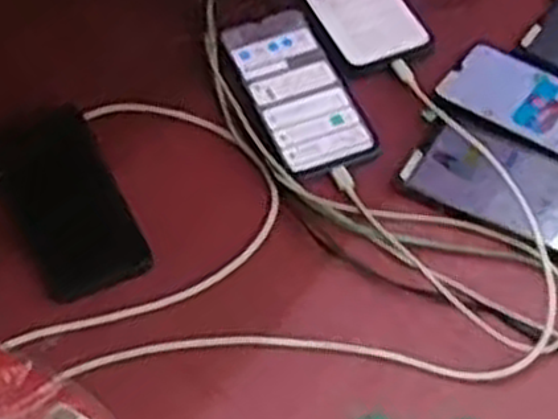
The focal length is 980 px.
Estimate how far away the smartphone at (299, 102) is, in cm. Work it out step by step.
Opposite edges: (252, 21), (337, 167)
Physical size parallel to the image plane ≈ 13.4 cm
Apparent size = √((337 − 252)² + (167 − 21)²) = 169 px
Distance from the camera = focal length × physical size ÷ apparent size = 980 × 13.4 ÷ 169 = 77.7 cm
